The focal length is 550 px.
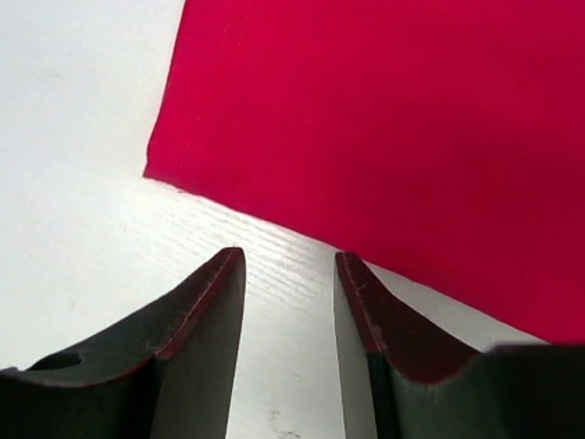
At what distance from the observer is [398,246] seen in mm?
206

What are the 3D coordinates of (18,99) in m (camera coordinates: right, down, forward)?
(-0.114, -0.050, 0.227)

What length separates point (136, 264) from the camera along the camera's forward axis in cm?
23.0

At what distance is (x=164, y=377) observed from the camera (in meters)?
0.075

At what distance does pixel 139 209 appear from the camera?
225mm

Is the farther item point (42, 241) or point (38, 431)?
point (42, 241)

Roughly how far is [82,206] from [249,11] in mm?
106

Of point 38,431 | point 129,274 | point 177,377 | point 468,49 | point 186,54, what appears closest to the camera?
point 38,431

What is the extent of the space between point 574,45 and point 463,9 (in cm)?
4.0

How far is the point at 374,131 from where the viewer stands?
0.657 ft

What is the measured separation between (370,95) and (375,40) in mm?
20

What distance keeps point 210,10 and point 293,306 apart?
4.71 inches

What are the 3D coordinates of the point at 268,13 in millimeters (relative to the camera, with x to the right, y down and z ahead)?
(-9, -77, 200)

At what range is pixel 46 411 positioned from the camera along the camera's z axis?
0.047m

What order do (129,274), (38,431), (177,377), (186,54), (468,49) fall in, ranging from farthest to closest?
1. (129,274)
2. (186,54)
3. (468,49)
4. (177,377)
5. (38,431)

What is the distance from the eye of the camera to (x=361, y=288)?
11.2 cm

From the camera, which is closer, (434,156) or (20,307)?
(434,156)

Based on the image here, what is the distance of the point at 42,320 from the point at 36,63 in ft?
0.364

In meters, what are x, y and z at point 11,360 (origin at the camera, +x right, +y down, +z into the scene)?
(-0.128, 0.064, 0.251)

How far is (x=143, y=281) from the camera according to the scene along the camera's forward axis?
23.1 cm

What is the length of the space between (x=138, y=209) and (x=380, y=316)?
15.3cm

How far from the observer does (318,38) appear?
198mm
